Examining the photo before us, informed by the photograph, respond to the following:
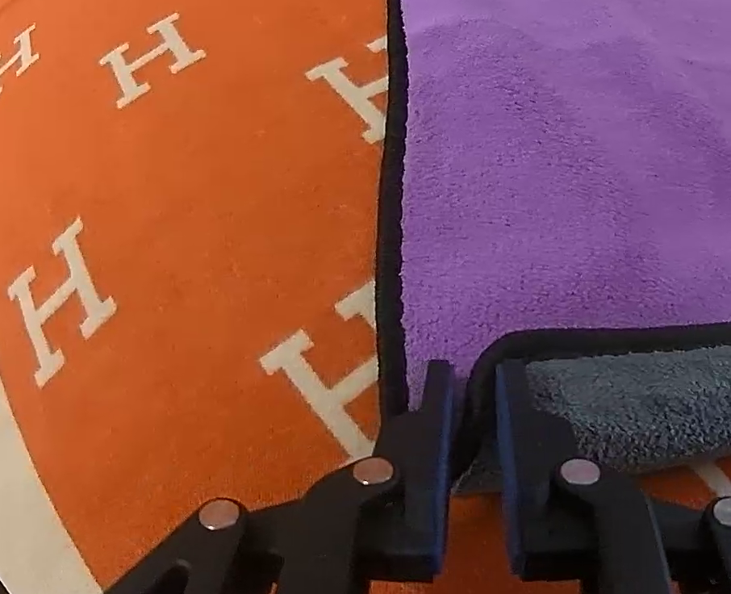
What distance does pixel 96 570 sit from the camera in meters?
0.13

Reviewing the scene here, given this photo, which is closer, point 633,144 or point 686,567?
point 686,567

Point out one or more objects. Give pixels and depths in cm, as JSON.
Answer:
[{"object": "purple towel", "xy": [629, 124], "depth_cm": 15.5}, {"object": "orange cloth", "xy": [185, 187], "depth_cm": 17.0}]

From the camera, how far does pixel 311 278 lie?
0.505ft

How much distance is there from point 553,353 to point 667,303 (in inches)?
1.73

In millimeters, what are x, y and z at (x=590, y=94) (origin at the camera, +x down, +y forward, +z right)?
(-76, 161, 82)

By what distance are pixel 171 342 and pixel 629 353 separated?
0.454ft

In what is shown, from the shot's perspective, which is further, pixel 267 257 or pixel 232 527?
pixel 267 257

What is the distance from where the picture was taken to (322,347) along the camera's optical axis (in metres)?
0.15

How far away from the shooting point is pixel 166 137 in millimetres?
179

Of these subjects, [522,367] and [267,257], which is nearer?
[522,367]

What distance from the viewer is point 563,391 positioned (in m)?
0.12

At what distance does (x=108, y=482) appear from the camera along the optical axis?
139mm

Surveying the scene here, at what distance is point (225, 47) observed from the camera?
19.3 centimetres

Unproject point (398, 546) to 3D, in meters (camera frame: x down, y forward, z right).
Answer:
(0.038, 0.070, 0.003)

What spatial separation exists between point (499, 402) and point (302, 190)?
9.8cm

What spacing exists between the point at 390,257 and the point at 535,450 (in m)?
0.08

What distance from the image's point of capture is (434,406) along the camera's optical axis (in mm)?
102
